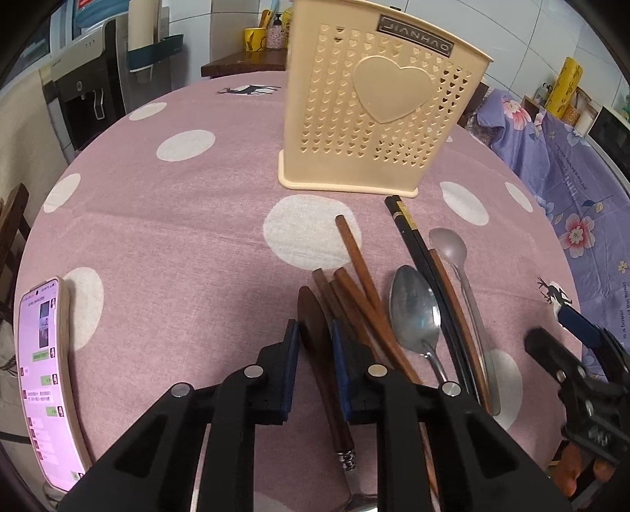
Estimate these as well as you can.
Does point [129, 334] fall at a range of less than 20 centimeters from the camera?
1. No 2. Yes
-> 2
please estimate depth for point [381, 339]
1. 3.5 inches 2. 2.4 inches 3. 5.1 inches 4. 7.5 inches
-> 3
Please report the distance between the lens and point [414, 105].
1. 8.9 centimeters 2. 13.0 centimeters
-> 2
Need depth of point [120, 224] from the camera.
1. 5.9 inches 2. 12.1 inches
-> 1
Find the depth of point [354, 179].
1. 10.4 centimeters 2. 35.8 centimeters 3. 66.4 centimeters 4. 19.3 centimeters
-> 4
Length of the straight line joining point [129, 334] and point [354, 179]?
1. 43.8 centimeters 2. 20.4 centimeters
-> 2
